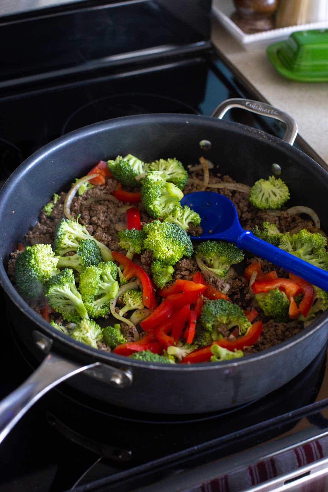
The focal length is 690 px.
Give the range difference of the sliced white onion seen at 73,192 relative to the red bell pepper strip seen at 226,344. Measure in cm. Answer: About 11.8 cm further away.
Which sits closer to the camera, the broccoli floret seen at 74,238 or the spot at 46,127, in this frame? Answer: The broccoli floret seen at 74,238 is closer.
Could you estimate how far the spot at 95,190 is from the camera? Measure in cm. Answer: I'd estimate 71.5 cm.
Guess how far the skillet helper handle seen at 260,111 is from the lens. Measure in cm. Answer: Depth: 70.1 cm.
